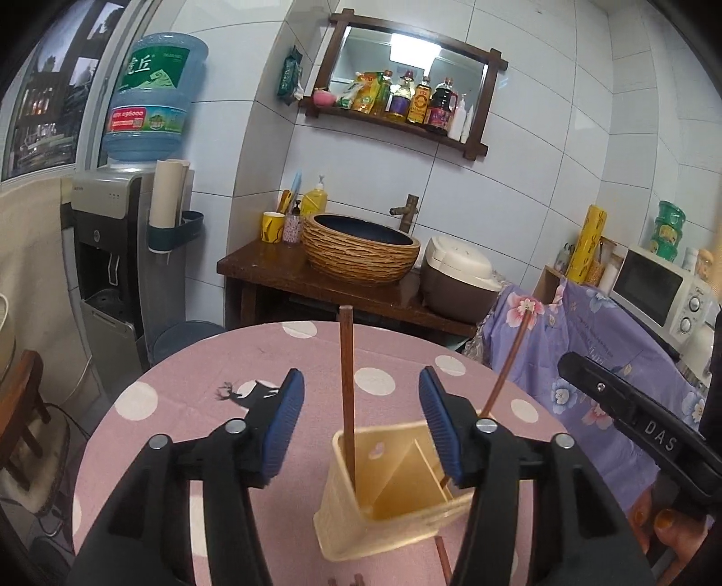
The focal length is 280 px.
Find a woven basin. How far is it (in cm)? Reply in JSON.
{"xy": [361, 248], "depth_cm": 72.6}
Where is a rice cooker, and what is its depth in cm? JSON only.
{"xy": [455, 274], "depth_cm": 68.7}
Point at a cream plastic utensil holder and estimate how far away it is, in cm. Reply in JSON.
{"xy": [387, 496], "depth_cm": 21.4}
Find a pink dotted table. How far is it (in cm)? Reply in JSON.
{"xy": [189, 396], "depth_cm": 31.0}
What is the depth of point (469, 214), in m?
1.08
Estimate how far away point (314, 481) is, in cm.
26.4
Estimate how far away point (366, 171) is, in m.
1.03
